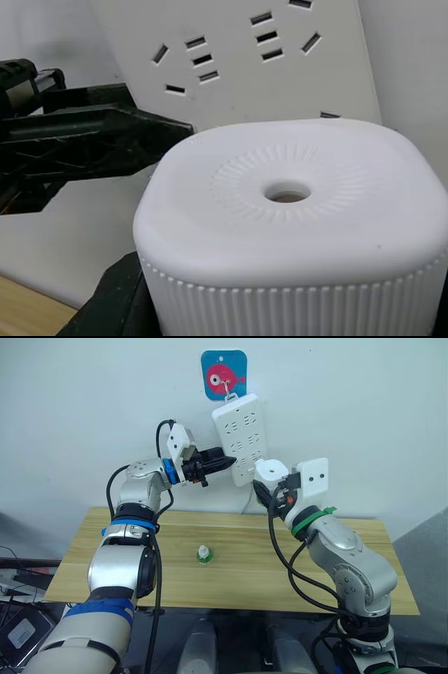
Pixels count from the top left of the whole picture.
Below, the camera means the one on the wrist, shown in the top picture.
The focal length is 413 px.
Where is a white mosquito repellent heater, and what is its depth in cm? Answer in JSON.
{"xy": [288, 265], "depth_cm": 6.0}
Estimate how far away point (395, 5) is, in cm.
16.6
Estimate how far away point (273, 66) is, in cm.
14.1
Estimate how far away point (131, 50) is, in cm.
14.4
